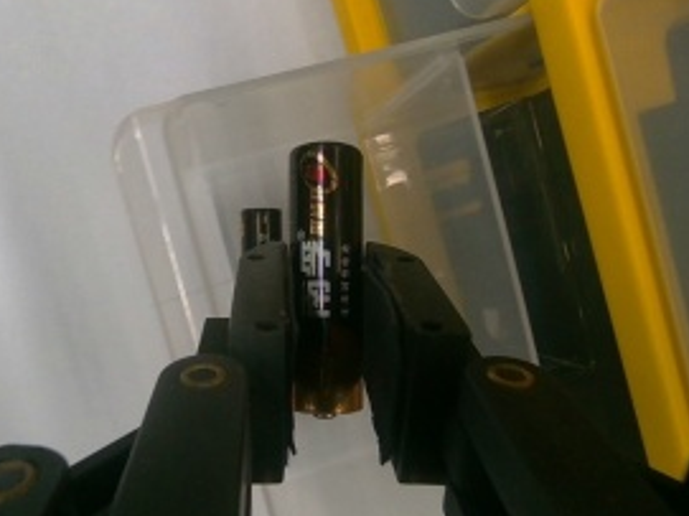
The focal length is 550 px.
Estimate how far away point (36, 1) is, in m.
0.203
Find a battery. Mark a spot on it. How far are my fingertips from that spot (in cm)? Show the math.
Where the fingertips would meet: at (324, 309), depth ≈ 11.2 cm
Battery: at (324, 161), depth ≈ 10.2 cm
Forward = object depth − fingertip depth = 10.2 − 11.2 = -1.0 cm
Right of the fingertips ≈ -0.1 cm
Down from the fingertips ≈ -2.8 cm
Straight-line distance = √(forward² + right² + down²) = √((-1.0)² + (-0.1)² + (-2.8)²) = 3.0 cm
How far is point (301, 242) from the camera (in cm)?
10.3
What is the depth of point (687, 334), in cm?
11.2
